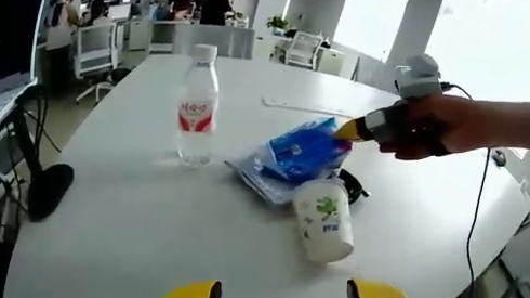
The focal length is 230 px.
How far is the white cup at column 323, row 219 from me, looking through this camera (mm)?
233 mm
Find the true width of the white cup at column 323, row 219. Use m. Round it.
0.06 m
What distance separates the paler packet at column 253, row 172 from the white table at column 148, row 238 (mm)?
162 mm
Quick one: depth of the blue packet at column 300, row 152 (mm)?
345 mm
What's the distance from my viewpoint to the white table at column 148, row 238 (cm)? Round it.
21 cm
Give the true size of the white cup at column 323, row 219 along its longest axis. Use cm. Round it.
10 cm
